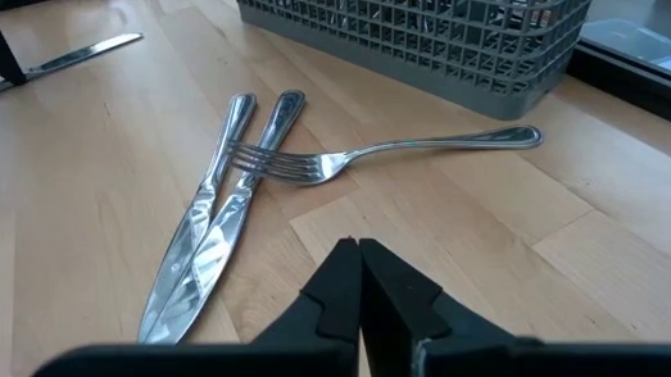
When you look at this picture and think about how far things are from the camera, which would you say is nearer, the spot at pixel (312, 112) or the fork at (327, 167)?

The fork at (327, 167) is in front.

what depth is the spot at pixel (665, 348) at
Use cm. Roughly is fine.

Roughly 4 cm from the viewpoint.

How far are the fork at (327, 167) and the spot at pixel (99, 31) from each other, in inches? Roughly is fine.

Just about 14 in.

